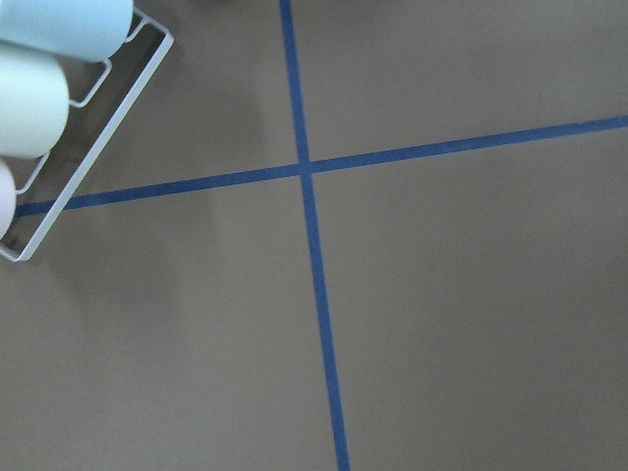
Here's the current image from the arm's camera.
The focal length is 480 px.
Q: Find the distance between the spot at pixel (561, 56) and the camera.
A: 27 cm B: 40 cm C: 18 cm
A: B
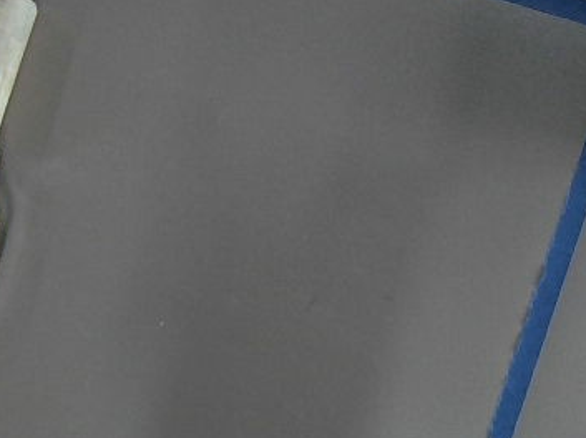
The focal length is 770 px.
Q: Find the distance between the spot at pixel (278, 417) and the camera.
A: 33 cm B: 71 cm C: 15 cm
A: A
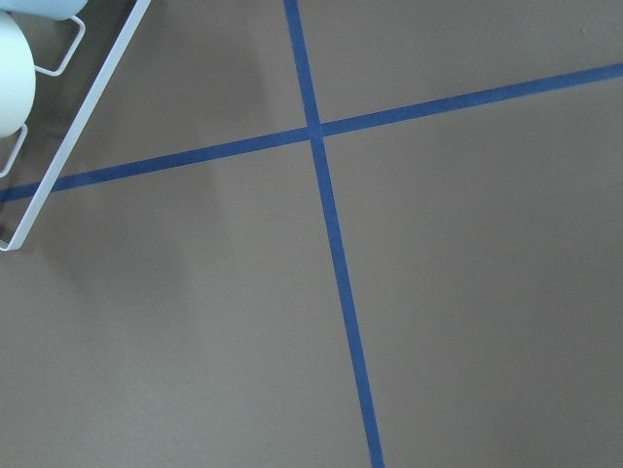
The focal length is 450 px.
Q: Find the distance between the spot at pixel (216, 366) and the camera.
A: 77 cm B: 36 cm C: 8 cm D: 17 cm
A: B
